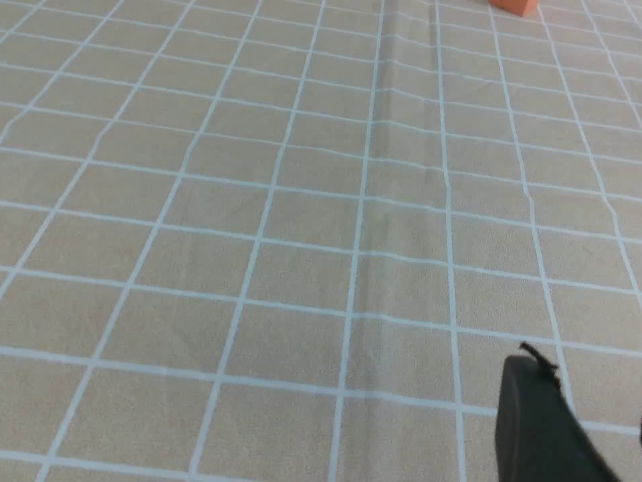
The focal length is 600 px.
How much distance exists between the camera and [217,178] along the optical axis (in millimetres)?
323

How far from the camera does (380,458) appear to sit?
21.8 centimetres

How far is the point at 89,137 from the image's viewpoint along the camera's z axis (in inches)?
13.21

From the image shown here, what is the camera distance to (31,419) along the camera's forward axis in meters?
0.215

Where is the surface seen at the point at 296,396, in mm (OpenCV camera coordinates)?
(-9, 60, 233)

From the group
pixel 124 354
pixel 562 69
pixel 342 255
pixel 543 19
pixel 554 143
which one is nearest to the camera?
pixel 124 354

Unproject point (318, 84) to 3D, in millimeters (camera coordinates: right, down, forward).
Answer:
(-1, -106, 411)

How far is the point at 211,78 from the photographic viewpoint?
397 millimetres

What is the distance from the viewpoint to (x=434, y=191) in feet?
1.116

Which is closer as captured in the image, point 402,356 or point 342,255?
point 402,356

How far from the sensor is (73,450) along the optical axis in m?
0.209

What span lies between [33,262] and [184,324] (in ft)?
0.237

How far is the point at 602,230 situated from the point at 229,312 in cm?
21.4

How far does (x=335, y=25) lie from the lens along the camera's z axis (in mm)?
482

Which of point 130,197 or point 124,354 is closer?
point 124,354

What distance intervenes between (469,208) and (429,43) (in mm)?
205

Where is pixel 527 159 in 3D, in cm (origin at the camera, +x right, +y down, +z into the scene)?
(13.2, -5.2, 37.8)

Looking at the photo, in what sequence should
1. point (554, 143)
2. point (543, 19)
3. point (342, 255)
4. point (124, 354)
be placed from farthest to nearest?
1. point (543, 19)
2. point (554, 143)
3. point (342, 255)
4. point (124, 354)

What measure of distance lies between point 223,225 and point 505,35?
34.4 centimetres

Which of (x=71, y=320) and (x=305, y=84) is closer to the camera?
(x=71, y=320)

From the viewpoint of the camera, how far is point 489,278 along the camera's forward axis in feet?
0.964

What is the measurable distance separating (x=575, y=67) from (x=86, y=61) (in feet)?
1.210

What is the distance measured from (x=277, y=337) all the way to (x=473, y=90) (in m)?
0.269
